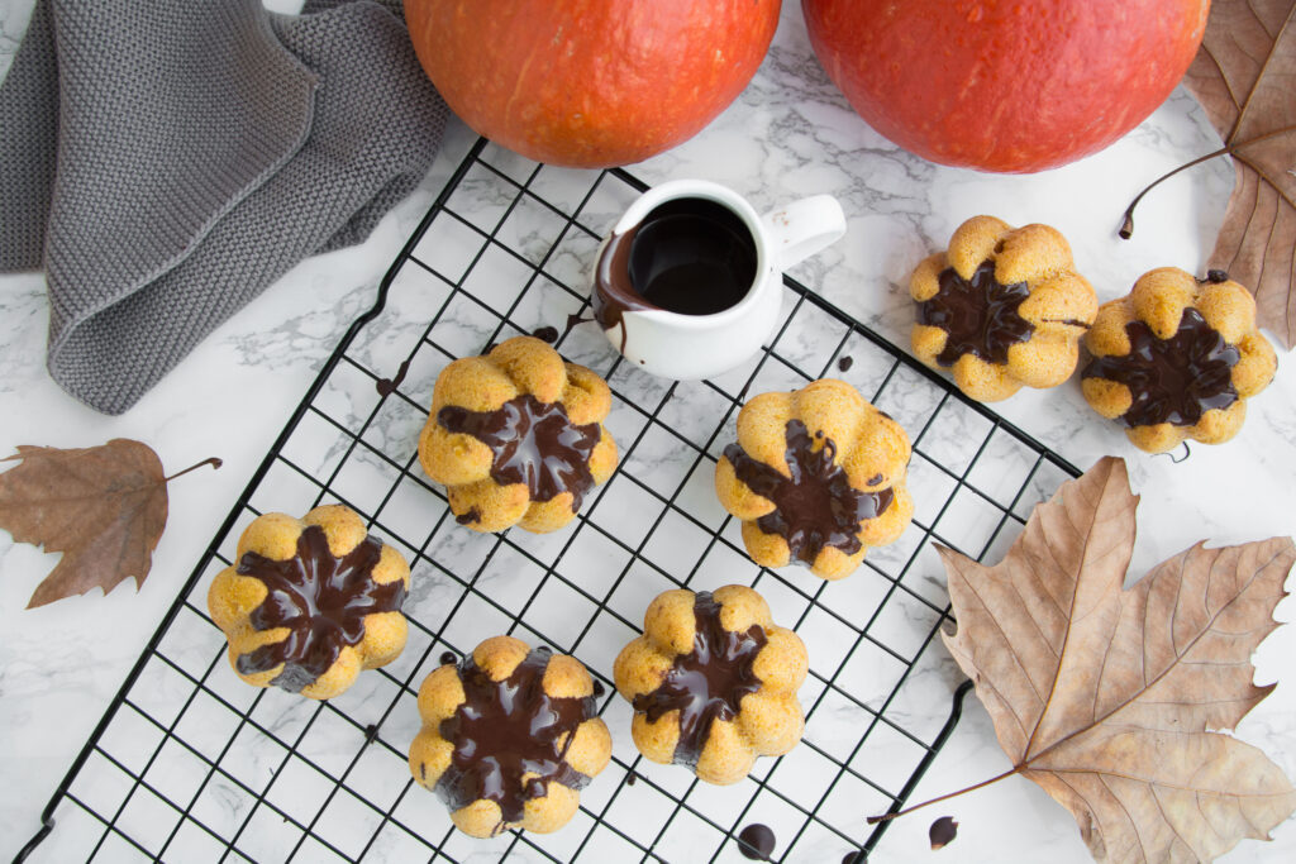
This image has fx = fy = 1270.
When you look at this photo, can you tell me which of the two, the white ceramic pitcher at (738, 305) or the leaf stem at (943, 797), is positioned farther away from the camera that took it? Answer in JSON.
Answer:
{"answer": "leaf stem"}
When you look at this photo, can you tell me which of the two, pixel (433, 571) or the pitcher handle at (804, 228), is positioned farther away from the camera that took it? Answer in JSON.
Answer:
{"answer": "pixel (433, 571)"}
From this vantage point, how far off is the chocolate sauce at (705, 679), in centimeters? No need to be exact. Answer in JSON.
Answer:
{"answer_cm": 44}
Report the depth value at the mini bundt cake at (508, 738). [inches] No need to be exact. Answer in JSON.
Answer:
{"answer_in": 17}
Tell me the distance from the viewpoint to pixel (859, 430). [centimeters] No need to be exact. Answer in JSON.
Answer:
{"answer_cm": 44}
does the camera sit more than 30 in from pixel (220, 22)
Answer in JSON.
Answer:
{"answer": false}
